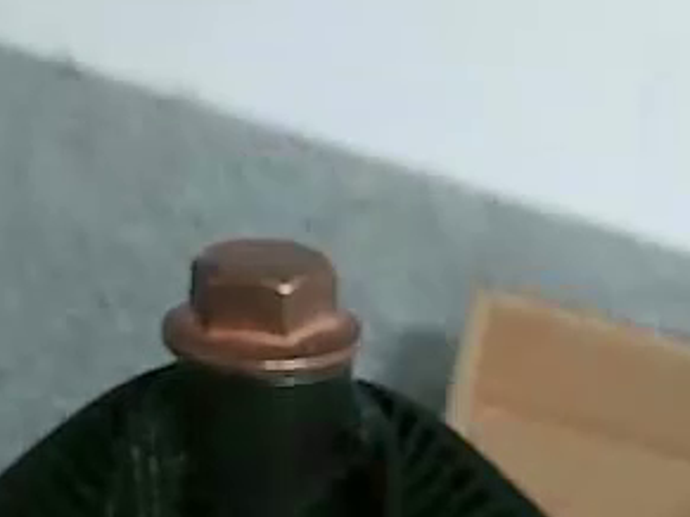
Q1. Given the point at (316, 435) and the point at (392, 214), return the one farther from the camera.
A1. the point at (392, 214)

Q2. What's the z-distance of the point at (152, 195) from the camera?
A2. 42.9 cm

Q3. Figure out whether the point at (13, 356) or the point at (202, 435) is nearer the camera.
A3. the point at (202, 435)

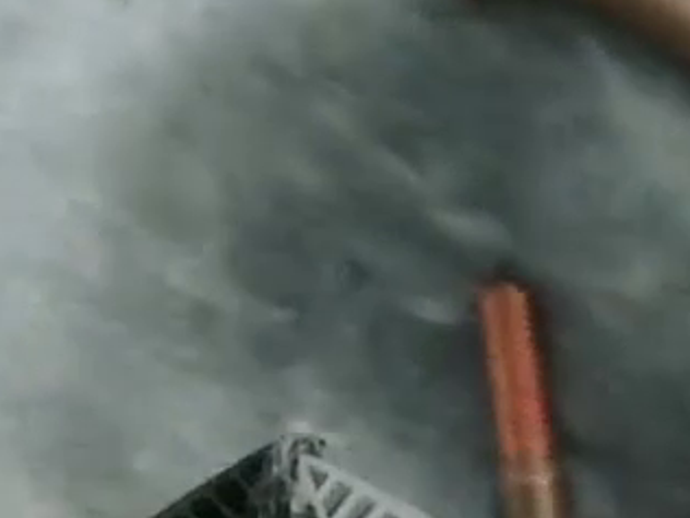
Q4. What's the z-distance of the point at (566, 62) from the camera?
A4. 15.4 cm

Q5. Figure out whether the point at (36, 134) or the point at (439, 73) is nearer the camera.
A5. the point at (439, 73)

